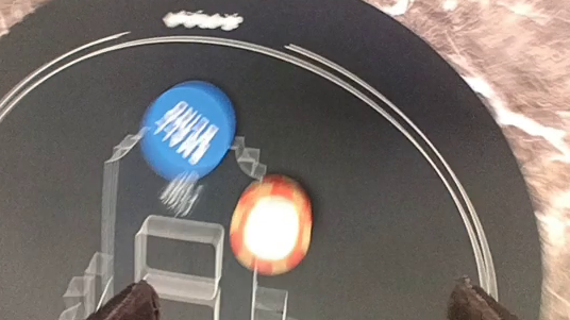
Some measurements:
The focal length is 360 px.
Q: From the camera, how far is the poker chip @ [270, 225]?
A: 18.1 centimeters
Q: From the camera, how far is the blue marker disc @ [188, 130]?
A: 19.1 centimeters
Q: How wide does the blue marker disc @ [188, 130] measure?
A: 5.8 centimeters
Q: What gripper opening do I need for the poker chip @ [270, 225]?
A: 4.3 centimeters
